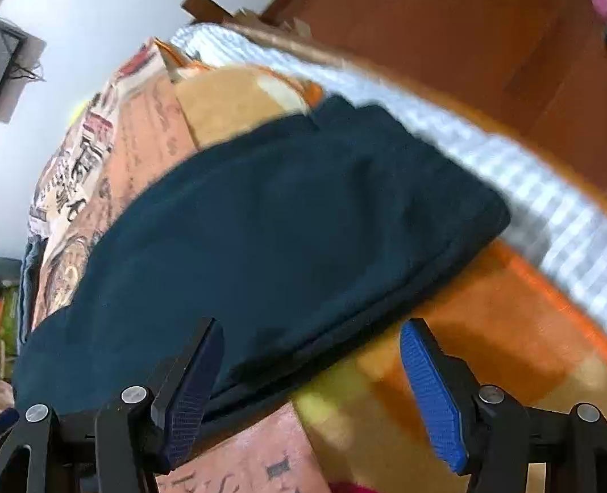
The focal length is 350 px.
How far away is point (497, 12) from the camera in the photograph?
0.67 meters

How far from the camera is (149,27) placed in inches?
48.20

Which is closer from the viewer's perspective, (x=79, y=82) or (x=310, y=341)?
(x=310, y=341)

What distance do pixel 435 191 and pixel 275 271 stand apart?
0.08m

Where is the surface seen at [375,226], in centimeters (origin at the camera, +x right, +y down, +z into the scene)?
(3.0, -0.8, 14.5)

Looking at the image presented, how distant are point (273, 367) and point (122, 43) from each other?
1630 mm

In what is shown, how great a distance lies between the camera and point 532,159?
19.4cm

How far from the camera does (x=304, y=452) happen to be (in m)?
0.12

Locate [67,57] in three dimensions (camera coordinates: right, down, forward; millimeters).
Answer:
(-1034, -816, 1106)

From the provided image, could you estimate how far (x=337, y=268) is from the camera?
0.469ft

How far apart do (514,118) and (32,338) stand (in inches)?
34.36

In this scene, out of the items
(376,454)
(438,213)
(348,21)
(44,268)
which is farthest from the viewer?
(348,21)

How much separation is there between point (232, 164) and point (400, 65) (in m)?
0.85

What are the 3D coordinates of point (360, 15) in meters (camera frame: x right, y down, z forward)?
(0.194, -0.808, 1.024)

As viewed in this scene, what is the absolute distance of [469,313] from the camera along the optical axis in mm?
136

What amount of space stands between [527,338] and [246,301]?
0.12 metres

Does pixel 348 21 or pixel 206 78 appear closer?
pixel 206 78

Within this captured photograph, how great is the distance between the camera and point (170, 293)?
0.17m

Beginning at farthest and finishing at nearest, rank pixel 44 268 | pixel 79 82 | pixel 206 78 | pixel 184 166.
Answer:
pixel 79 82 → pixel 44 268 → pixel 206 78 → pixel 184 166

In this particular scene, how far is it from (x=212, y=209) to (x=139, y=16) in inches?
60.75

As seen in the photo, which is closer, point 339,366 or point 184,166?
point 339,366

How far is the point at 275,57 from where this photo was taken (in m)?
0.44

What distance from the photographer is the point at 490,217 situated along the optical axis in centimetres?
13.8
